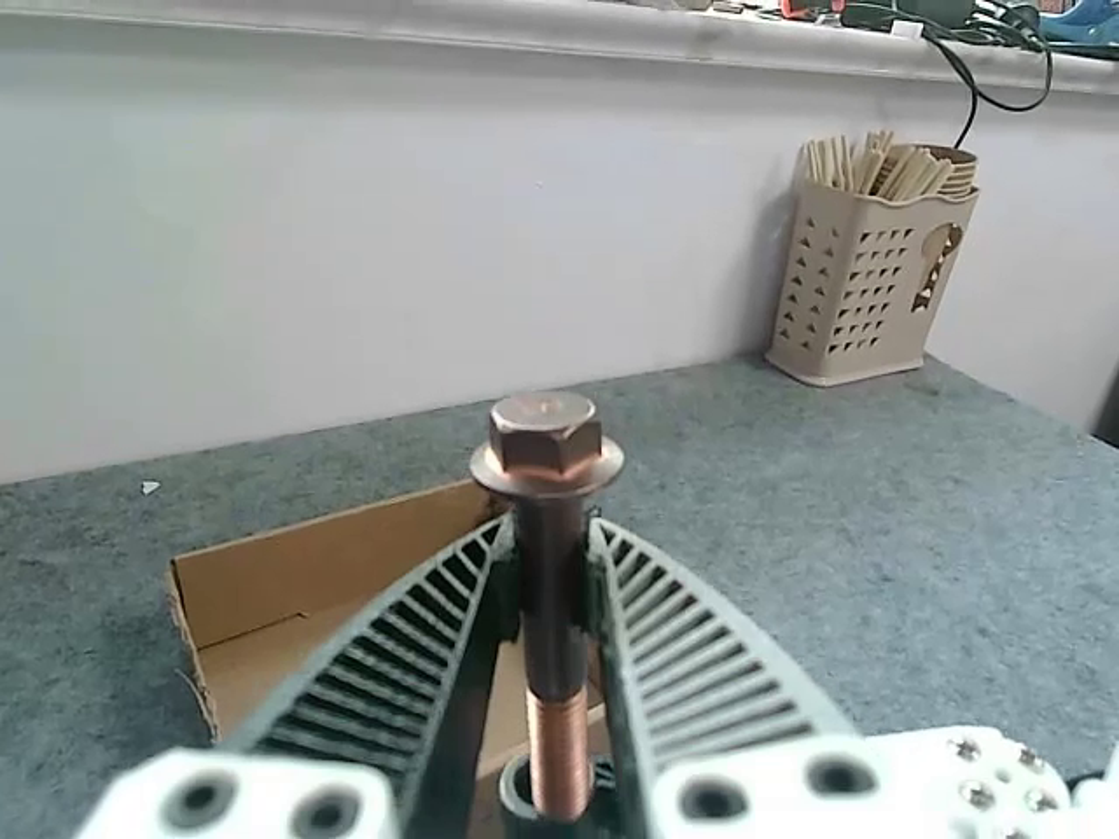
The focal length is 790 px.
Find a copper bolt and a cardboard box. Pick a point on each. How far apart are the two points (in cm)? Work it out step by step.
Copper bolt: at (556, 724), depth ~ 14.4 cm
Cardboard box: at (257, 602), depth ~ 35.6 cm
Gap in the image plane ~ 13.8 cm
Depth gap = 35.6 - 14.4 = 21.2 cm
Total distance = sqrt(gap in the image plane**2 + depth gap**2) = sqrt(13.8**2 + 21.2**2) = 25.3 cm
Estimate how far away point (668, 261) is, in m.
0.616
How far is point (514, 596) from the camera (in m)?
0.128
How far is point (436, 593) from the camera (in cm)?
11.3
